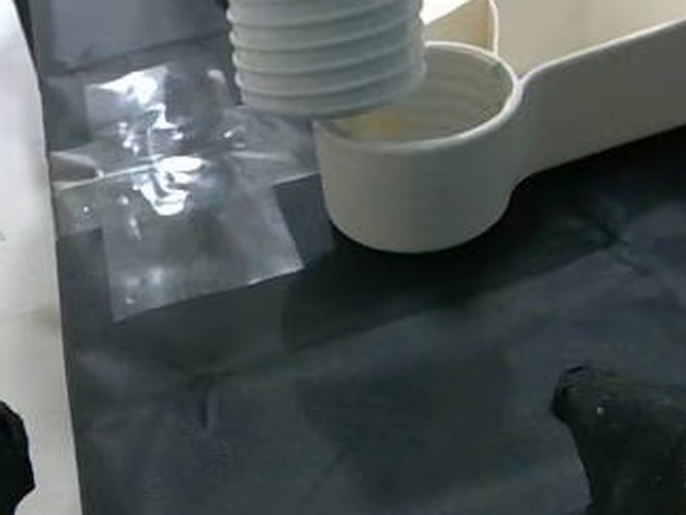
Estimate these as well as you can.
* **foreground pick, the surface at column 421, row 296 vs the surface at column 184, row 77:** the surface at column 421, row 296
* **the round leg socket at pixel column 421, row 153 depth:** 206 millimeters
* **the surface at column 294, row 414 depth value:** 192 millimeters
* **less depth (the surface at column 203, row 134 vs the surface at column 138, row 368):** the surface at column 138, row 368
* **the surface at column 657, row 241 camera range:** 224 millimeters
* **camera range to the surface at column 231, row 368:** 205 millimeters
